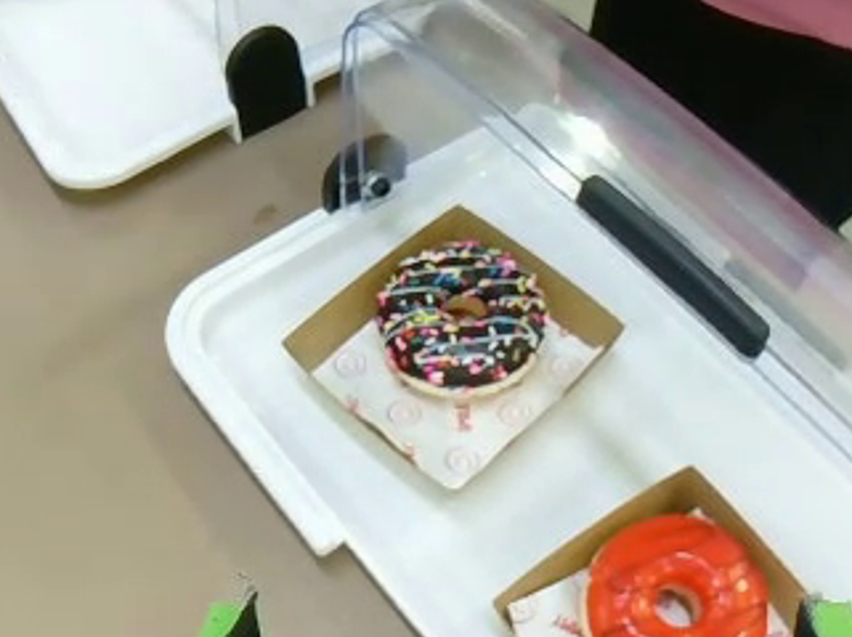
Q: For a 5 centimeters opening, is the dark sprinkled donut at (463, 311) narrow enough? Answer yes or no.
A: No.
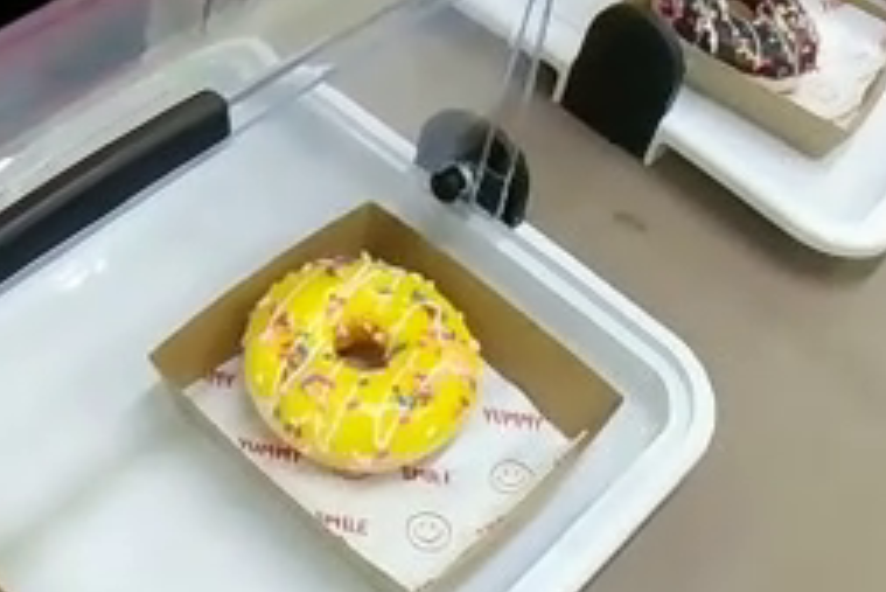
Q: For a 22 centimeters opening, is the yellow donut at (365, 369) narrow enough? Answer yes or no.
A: Yes.
